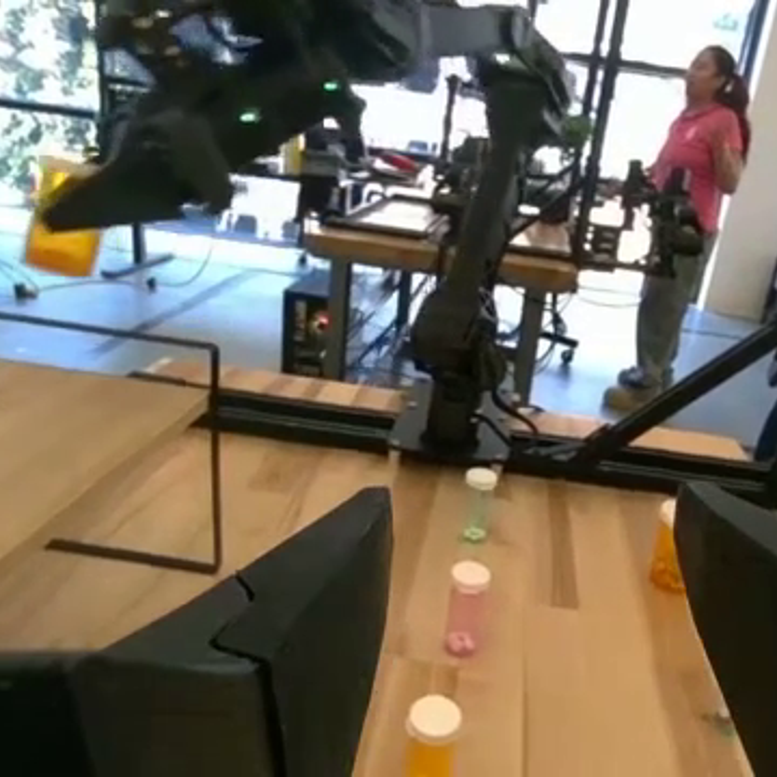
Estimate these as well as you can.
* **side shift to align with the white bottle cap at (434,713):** left 2.8 centimetres
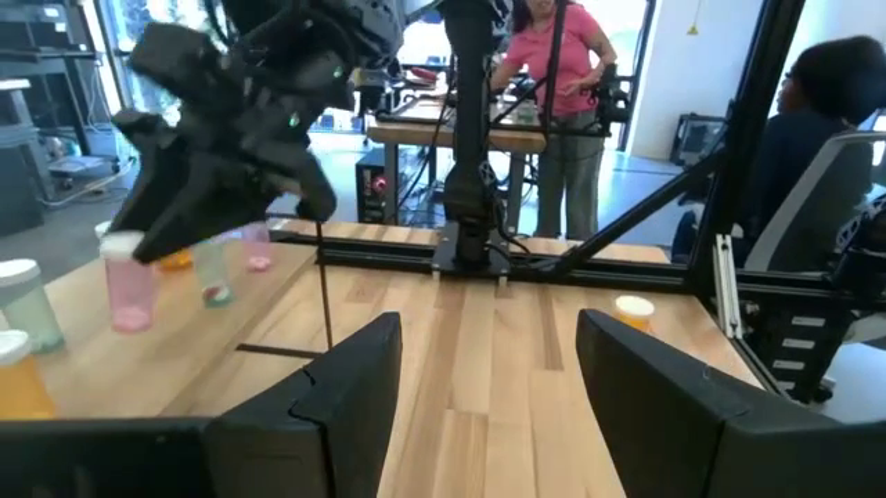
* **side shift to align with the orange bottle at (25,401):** left 22.9 centimetres
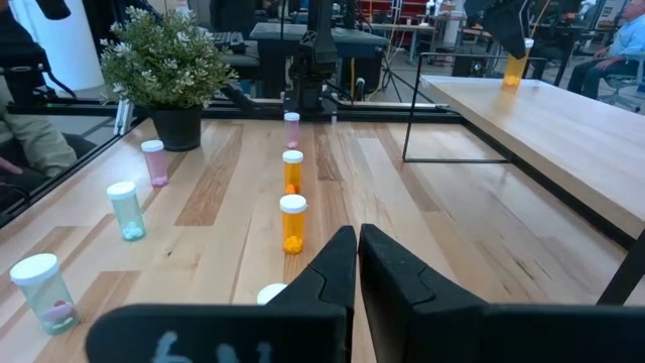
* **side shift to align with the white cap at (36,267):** left 22.0 centimetres
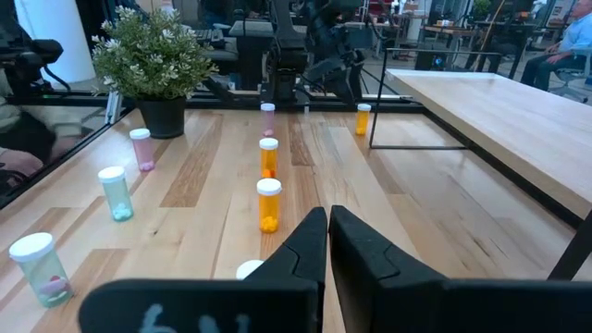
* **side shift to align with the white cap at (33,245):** left 22.0 centimetres
